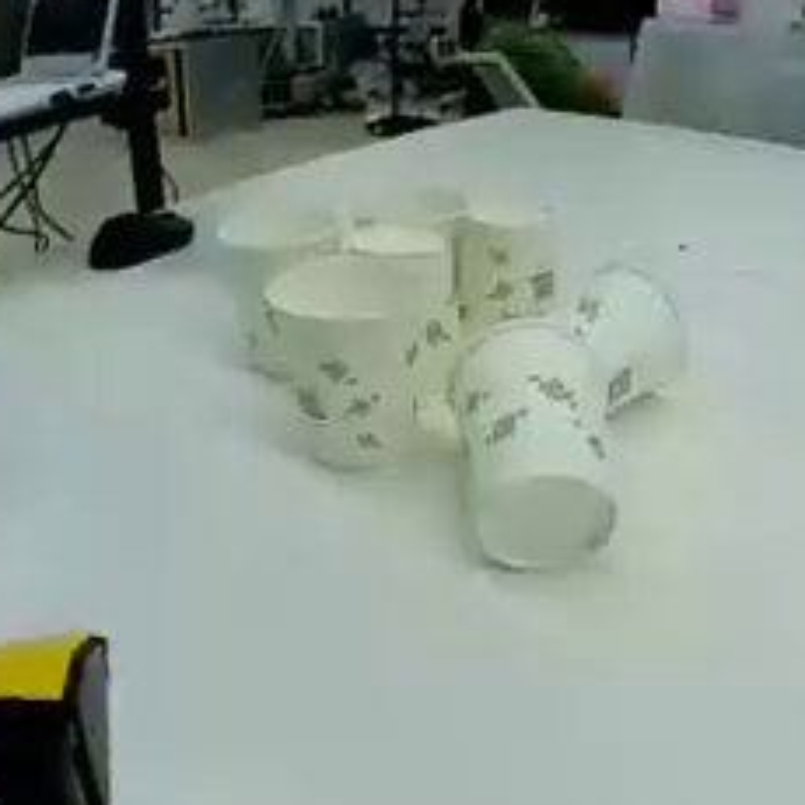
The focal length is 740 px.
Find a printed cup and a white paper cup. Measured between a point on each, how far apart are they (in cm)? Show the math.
Printed cup: pixel (505, 239), depth ≈ 40.8 cm
White paper cup: pixel (530, 404), depth ≈ 28.0 cm
Gap in the image plane ≈ 7.3 cm
Depth gap = 40.8 - 28.0 = 12.8 cm
Distance = √(gap in the image plane² + depth gap²) = √(7.3² + 12.8²) = 14.7 cm
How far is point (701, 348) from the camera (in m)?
0.462
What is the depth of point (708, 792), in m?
0.182
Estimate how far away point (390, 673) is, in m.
0.226
